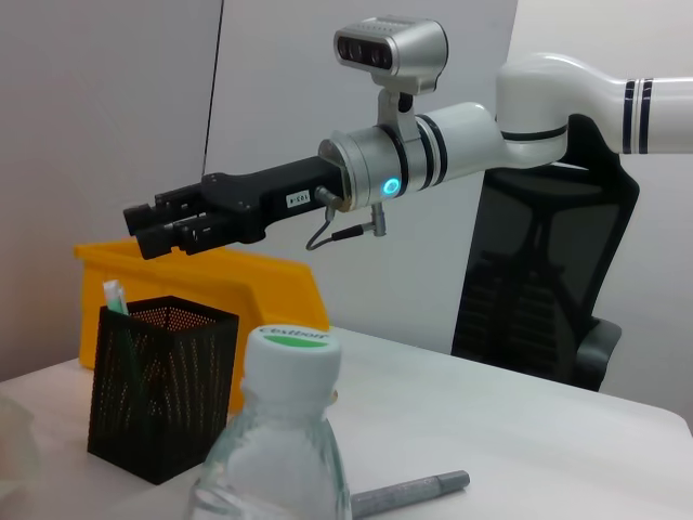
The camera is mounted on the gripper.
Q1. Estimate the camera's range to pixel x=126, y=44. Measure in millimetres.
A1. About 765 mm from the camera.

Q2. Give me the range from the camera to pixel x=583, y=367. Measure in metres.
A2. Pixel x=583, y=367 sits about 1.312 m away.

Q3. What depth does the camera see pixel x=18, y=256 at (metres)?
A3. Depth: 0.653 m.

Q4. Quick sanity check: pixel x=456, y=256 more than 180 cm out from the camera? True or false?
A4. false

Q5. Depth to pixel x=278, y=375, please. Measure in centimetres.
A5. I'd estimate 20.3 cm.

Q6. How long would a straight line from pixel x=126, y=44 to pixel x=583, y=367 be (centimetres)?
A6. Estimated: 101.8 cm.

